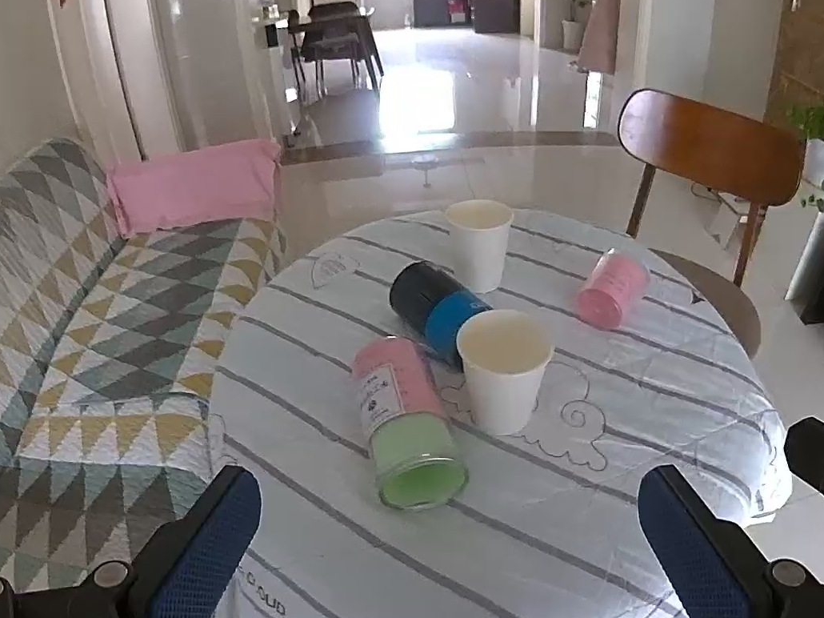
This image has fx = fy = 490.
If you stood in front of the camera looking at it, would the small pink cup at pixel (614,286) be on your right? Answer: no
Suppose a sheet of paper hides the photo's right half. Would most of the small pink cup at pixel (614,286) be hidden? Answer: yes
